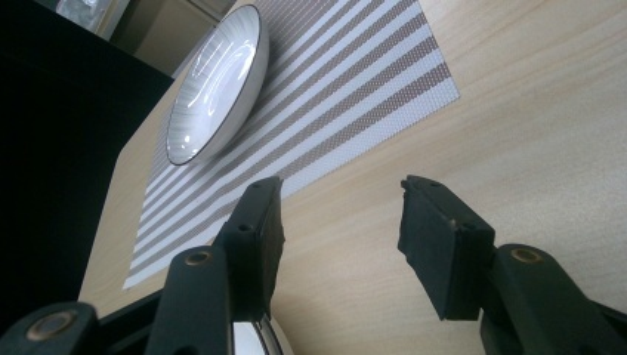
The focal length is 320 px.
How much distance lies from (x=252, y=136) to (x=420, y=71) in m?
0.168

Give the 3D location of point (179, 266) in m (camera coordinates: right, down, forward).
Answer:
(-0.028, 0.019, 0.067)

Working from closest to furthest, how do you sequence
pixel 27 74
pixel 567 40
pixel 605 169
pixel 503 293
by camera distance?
pixel 503 293 → pixel 605 169 → pixel 567 40 → pixel 27 74

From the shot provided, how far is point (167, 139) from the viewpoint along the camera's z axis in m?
0.379

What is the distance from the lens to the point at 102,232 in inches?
23.93

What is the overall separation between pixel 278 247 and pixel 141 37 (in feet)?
5.941

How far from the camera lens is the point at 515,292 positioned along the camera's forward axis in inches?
2.24

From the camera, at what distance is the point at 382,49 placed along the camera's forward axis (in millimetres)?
212

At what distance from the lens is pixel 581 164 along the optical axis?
0.382 ft

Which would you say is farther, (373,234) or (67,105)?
(67,105)

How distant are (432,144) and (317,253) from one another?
9.2 centimetres

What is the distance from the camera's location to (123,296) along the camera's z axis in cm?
42.0

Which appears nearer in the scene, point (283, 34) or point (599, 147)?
point (599, 147)

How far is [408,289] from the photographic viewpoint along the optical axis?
5.83 inches

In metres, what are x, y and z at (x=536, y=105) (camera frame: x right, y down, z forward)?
(0.094, -0.030, 0.134)

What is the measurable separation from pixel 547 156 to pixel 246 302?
0.408 ft

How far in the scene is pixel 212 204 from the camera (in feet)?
1.041
